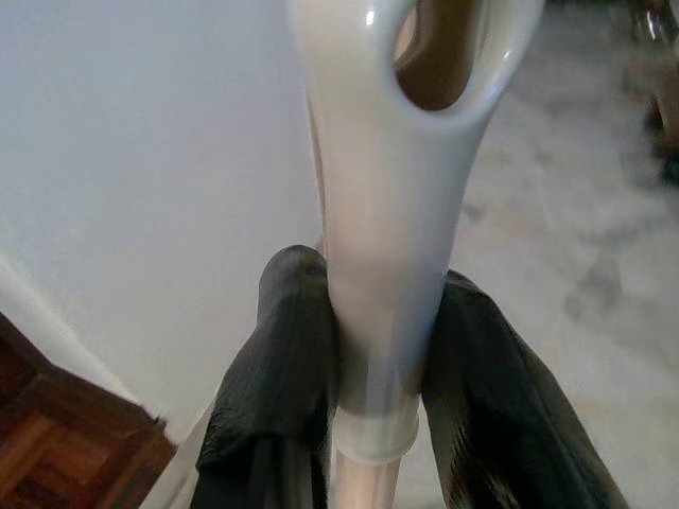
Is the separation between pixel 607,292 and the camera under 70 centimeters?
no
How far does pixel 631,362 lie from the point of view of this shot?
84.7 centimeters
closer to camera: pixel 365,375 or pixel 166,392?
pixel 365,375
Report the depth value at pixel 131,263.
52.5 centimeters
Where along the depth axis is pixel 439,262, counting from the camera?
6.9 centimeters
